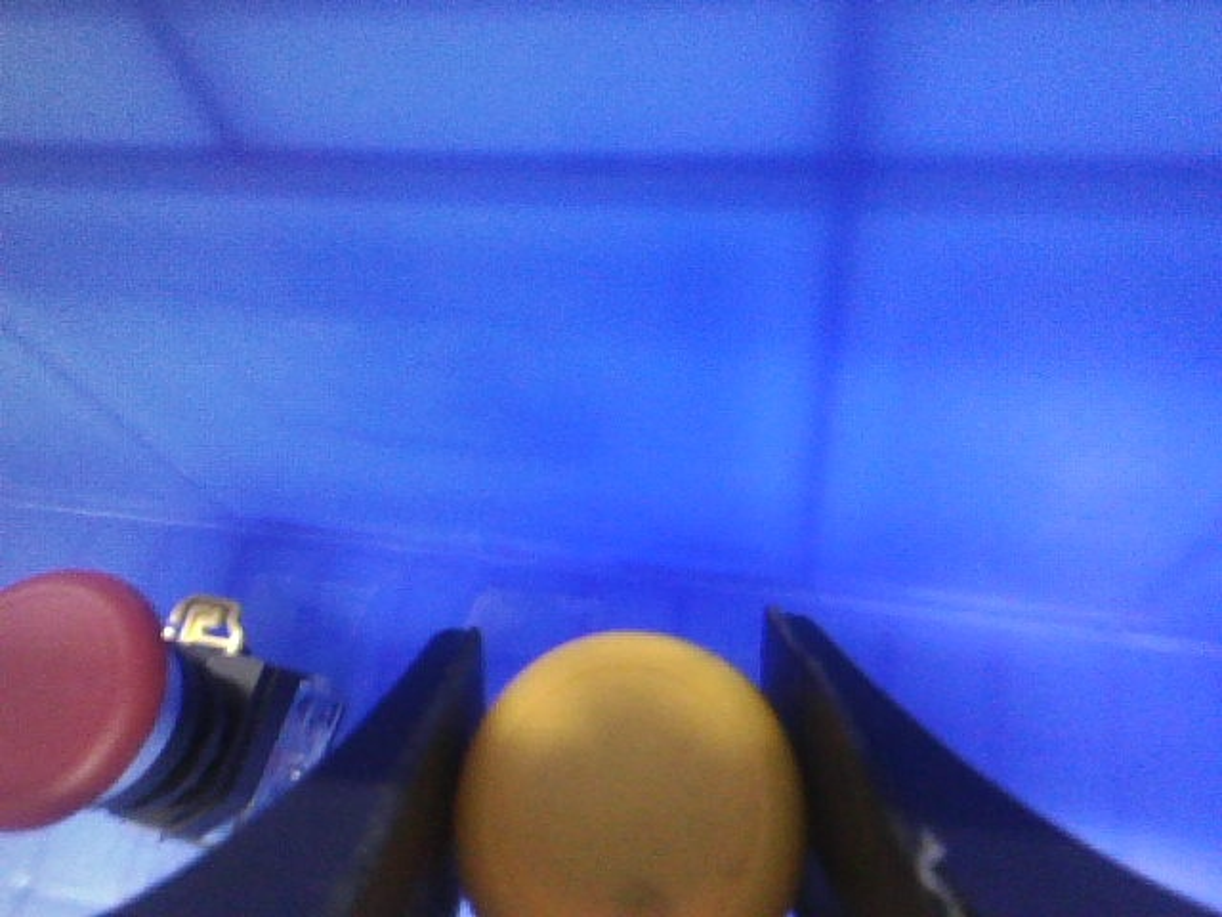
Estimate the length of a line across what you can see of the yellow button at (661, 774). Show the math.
True size ≈ 3.4 cm
Endpoints: (463, 774), (797, 774)
Apparent size = 797 − 463 = 334 px
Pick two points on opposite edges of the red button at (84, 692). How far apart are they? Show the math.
True size ≈ 3.6 cm
Endpoints: (84, 572), (84, 805)
Apparent size = 805 − 572 = 233 px
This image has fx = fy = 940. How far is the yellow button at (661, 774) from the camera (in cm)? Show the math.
Distance from the camera = focal length × true size / apparent size = 940 × 3.4 / 334 = 9.6 cm
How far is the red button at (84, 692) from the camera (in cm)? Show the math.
Distance from the camera = focal length × true size / apparent size = 940 × 3.6 / 233 = 14.5 cm
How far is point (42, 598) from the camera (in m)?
0.153
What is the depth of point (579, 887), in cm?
8.9
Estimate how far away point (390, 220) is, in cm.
12.5
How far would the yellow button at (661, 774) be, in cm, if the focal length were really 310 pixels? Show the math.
Distance from the camera = focal length × true size / apparent size = 310 × 3.4 / 334 = 3.2 cm
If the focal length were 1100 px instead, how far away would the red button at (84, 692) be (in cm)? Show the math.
Distance from the camera = focal length × true size / apparent size = 1100 × 3.6 / 233 = 17.0 cm
